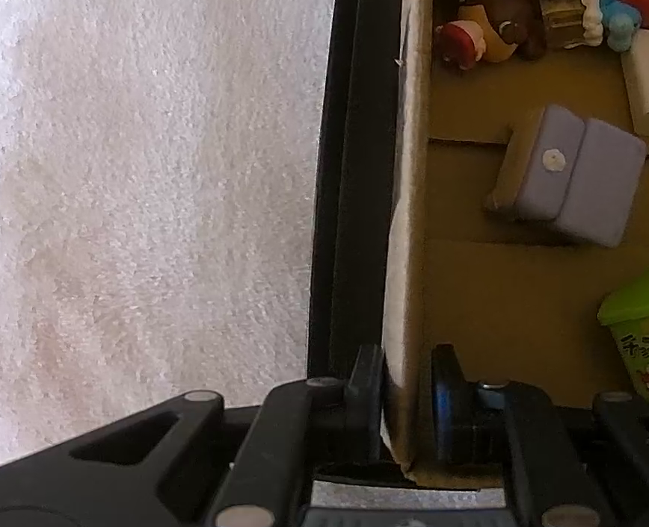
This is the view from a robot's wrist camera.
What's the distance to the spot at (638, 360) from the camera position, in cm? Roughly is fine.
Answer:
17 centimetres
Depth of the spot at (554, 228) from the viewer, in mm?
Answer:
183 millimetres
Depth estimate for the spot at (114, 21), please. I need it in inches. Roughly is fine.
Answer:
11 inches
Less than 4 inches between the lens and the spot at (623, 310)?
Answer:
no
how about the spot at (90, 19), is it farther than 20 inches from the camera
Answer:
no
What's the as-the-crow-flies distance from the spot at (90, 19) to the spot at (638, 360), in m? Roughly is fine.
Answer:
0.32 metres
